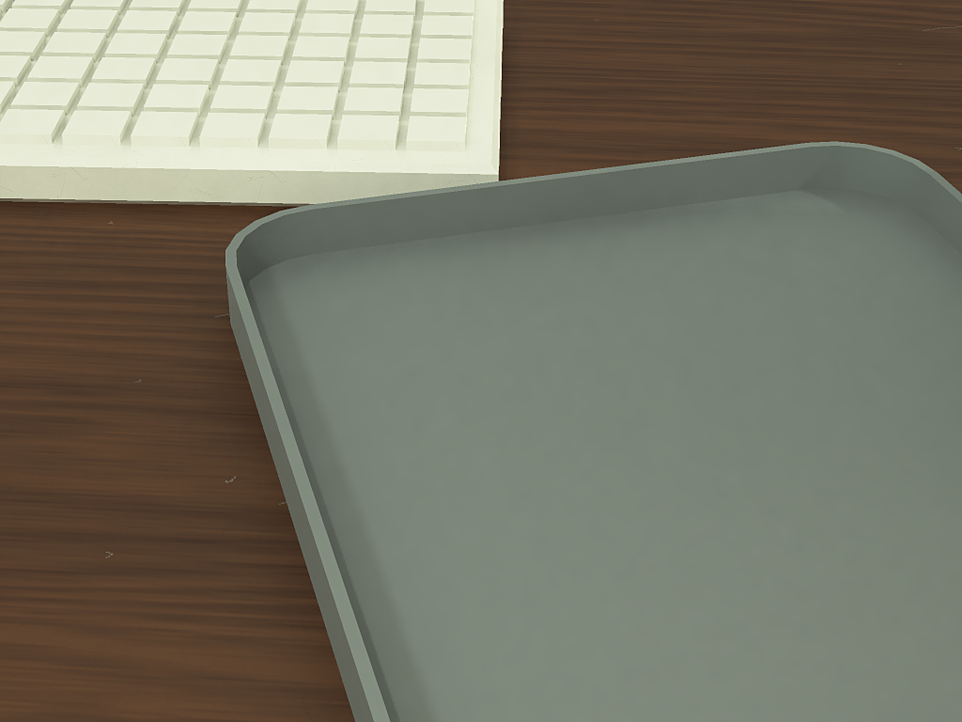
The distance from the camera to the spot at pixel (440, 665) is 31.2 cm.
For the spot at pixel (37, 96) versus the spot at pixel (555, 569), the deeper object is the spot at pixel (37, 96).
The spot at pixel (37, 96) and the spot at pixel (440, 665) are 25.0 cm apart.
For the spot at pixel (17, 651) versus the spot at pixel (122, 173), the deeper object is the spot at pixel (122, 173).
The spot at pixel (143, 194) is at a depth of 46.5 cm.
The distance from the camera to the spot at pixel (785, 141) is 50.6 cm.
